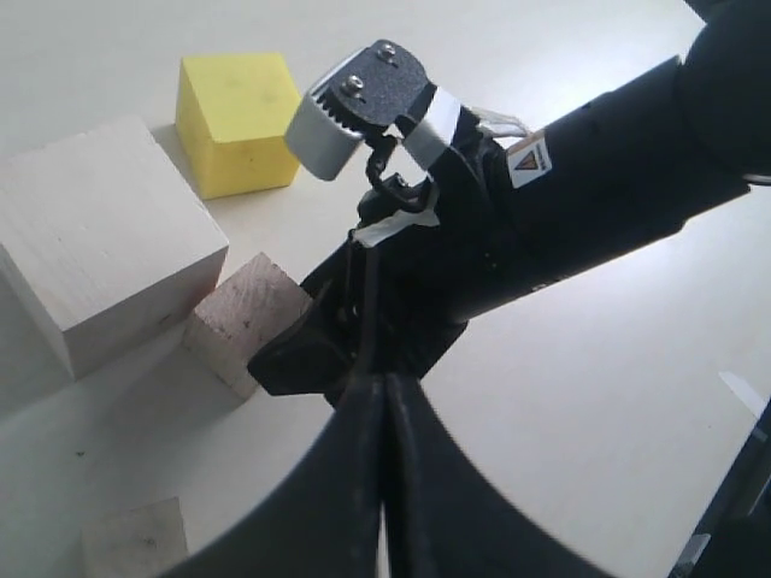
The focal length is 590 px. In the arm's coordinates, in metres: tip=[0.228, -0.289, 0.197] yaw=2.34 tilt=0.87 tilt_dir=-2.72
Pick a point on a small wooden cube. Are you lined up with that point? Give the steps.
Small wooden cube: pixel (134, 535)
Going straight down, the gripper lands at: (226, 495)
Gap right in the picture ≈ -0.041 m
Gap up in the picture ≈ -0.018 m
Picture right, in the arm's axes = (cos(yaw), sin(yaw)) = (cos(2.34), sin(2.34)) = (-0.696, 0.718)
Picture up, in the arm's axes = (-sin(yaw), cos(yaw)) = (-0.718, -0.696)
Move = gap right * picture right + gap up * picture up = -0.041 * (-0.696, 0.718) + (-0.018) * (-0.718, -0.696) = (0.041, -0.017) m
Goal = tip + move = (0.228, -0.289) + (0.041, -0.017) = (0.269, -0.306) m
Length of the move = sqrt(0.041^2 + (-0.017)^2) = 0.044 m
Lined up (within 0.02 m)? 0.044 >= 0.02, so no
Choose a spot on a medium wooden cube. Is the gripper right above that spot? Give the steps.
Medium wooden cube: pixel (242, 318)
Going straight down, the gripper lands at: (226, 495)
Gap right in the picture ≈ -0.008 m (as if seen from straight overhead; perspective puts the point's pixel right of the landing spot)
Gap up in the picture ≈ 0.078 m
Picture right, in the arm's axes = (cos(yaw), sin(yaw)) = (cos(2.34), sin(2.34)) = (-0.696, 0.718)
Picture up, in the arm's axes = (-sin(yaw), cos(yaw)) = (-0.718, -0.696)
Move = gap right * picture right + gap up * picture up = -0.008 * (-0.696, 0.718) + 0.078 * (-0.718, -0.696) = (-0.050, -0.060) m
Goal = tip + move = (0.228, -0.289) + (-0.050, -0.060) = (0.178, -0.349) m
Length of the move = sqrt((-0.050)^2 + (-0.060)^2) = 0.078 m
Lined up (within 0.02 m)? 0.078 >= 0.02, so no
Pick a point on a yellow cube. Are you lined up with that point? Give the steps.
Yellow cube: pixel (237, 121)
Going straight down, the gripper lands at: (226, 495)
Gap right in the picture ≈ -0.023 m
Gap up in the picture ≈ 0.191 m
Picture right, in the arm's axes = (cos(yaw), sin(yaw)) = (cos(2.34), sin(2.34)) = (-0.696, 0.718)
Picture up, in the arm's axes = (-sin(yaw), cos(yaw)) = (-0.718, -0.696)
Move = gap right * picture right + gap up * picture up = -0.023 * (-0.696, 0.718) + 0.191 * (-0.718, -0.696) = (-0.121, -0.149) m
Goal = tip + move = (0.228, -0.289) + (-0.121, -0.149) = (0.107, -0.438) m
Length of the move = sqrt((-0.121)^2 + (-0.149)^2) = 0.192 m
Lined up (within 0.02 m)? 0.192 >= 0.02, so no
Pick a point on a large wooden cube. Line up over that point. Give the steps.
Large wooden cube: pixel (103, 241)
Going straight down, the gripper lands at: (226, 495)
Gap right in the picture ≈ -0.074 m
Gap up in the picture ≈ 0.095 m
Picture right, in the arm's axes = (cos(yaw), sin(yaw)) = (cos(2.34), sin(2.34)) = (-0.696, 0.718)
Picture up, in the arm's axes = (-sin(yaw), cos(yaw)) = (-0.718, -0.696)
Move = gap right * picture right + gap up * picture up = -0.074 * (-0.696, 0.718) + 0.095 * (-0.718, -0.696) = (-0.017, -0.119) m
Goal = tip + move = (0.228, -0.289) + (-0.017, -0.119) = (0.211, -0.408) m
Length of the move = sqrt((-0.017)^2 + (-0.119)^2) = 0.120 m
Lined up to begin with (within 0.02 m)? 0.120 >= 0.02, so no
